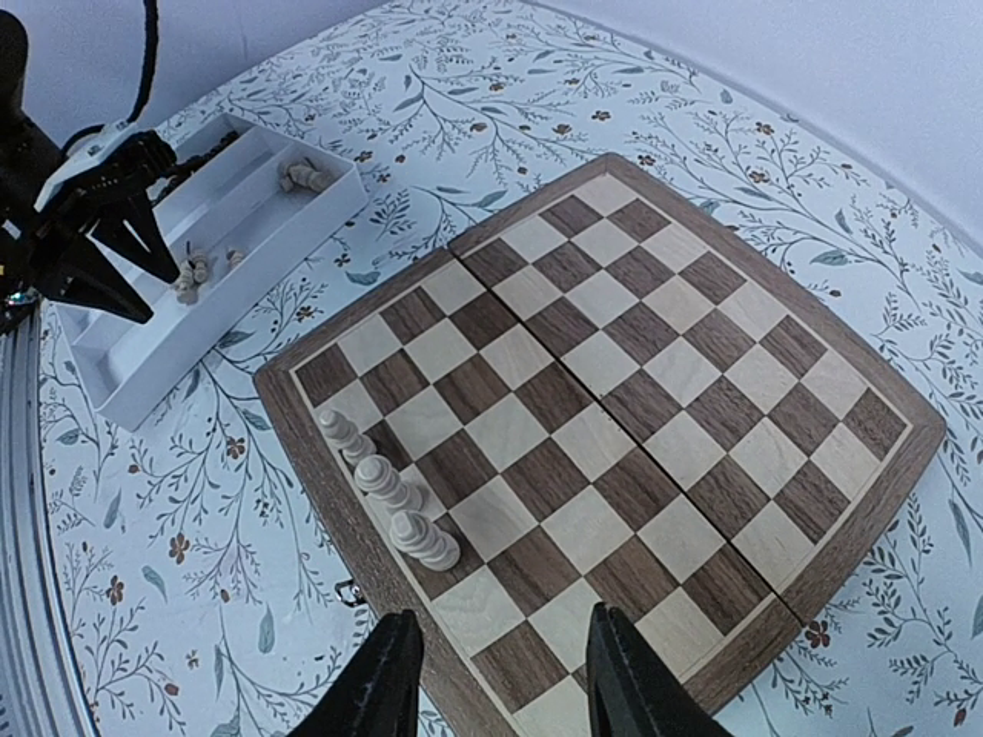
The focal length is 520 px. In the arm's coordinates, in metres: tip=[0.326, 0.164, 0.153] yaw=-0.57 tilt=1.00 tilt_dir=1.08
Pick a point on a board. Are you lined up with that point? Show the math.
Board: at (636, 421)
Where the gripper would land if lowered vertically: (539, 644)
Gap right in the image ≈ 0.051 m
Gap up in the image ≈ 0.099 m
Image right, in the arm's axes = (cos(yaw), sin(yaw)) = (cos(-0.57), sin(-0.57)) = (0.842, -0.540)
Image up, in the arm's axes = (-sin(yaw), cos(yaw)) = (0.540, 0.842)
Move = gap right · image right + gap up · image up = 0.051 · (0.842, -0.540) + 0.099 · (0.540, 0.842) = (0.096, 0.056) m
Target = tip + move = (0.326, 0.164) + (0.096, 0.056) = (0.422, 0.220) m
Distance to move = √(0.096² + 0.056²) = 0.111 m
Lined up (within 0.02 m)? 0.111 ≥ 0.02, so no
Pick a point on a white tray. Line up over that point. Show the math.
White tray: at (234, 206)
Where the gripper would land if lowered vertically: (539, 644)
Gap right in the image ≈ -0.235 m
Gap up in the image ≈ 0.322 m
Image right, in the arm's axes = (cos(yaw), sin(yaw)) = (cos(-0.57), sin(-0.57)) = (0.842, -0.540)
Image up, in the arm's axes = (-sin(yaw), cos(yaw)) = (0.540, 0.842)
Move = gap right · image right + gap up · image up = -0.235 · (0.842, -0.540) + 0.322 · (0.540, 0.842) = (-0.024, 0.398) m
Target = tip + move = (0.326, 0.164) + (-0.024, 0.398) = (0.302, 0.562) m
Distance to move = √((-0.024)² + 0.398²) = 0.399 m
Lined up to begin with (within 0.02 m)? 0.399 ≥ 0.02, so no
